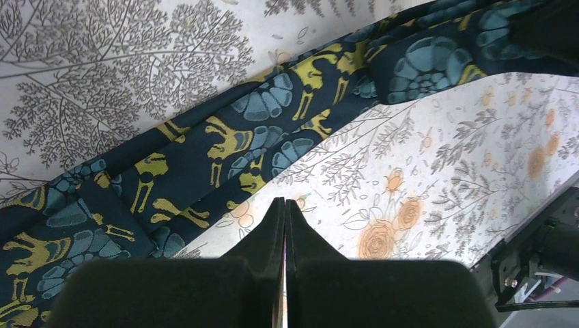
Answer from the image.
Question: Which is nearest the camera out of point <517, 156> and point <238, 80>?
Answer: Point <238, 80>

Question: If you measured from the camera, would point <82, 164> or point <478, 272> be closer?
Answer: Point <82, 164>

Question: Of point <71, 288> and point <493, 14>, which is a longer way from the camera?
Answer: Point <493, 14>

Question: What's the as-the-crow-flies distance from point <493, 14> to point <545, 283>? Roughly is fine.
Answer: Around 416 millimeters

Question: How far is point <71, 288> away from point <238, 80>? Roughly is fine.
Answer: Around 151 millimeters

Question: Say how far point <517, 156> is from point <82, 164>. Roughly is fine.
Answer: Around 407 millimeters

